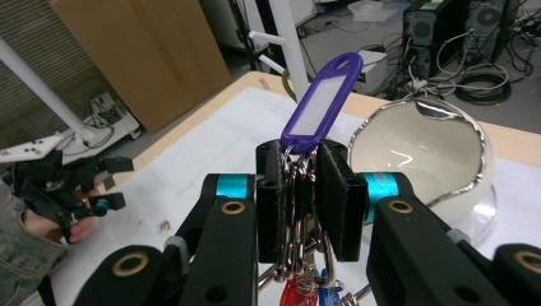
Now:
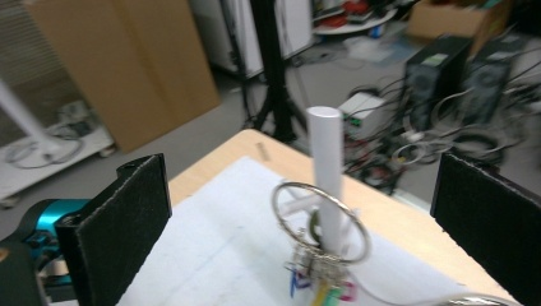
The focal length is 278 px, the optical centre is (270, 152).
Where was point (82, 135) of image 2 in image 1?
[112, 122]
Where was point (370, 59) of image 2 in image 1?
[374, 20]
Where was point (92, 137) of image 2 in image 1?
[121, 122]
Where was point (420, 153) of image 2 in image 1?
[425, 98]
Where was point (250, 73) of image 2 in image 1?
[258, 48]
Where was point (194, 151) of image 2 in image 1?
hidden
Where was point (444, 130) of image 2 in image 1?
[449, 75]
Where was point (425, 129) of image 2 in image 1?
[429, 77]
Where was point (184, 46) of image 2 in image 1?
[193, 28]
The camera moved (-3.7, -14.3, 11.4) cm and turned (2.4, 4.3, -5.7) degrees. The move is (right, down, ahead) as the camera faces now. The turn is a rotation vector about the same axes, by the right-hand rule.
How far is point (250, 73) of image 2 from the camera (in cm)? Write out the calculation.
Same point in image 1: (258, 48)
Lens distortion: small
With the camera's turn undone = (258, 48) rotated by (-2.4, -4.3, 5.7) degrees = (247, 59)
Shift in y = 59 − 73 = -14 px
Pixels from centre = 59 − 152 = -93 px
Depth = (focal length × move down − pixels from centre × move ahead) ÷ shift = (278 × (-14.3) − (-93) × 11.4) ÷ (-14) = (-3975.4 − (-1060.2)) ÷ (-14) = -2915.2 ÷ (-14) = 208.2 cm
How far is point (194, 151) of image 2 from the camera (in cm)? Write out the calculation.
Same point in image 1: hidden, so can't triangulate
Depth by eye ≈ 169.8 cm
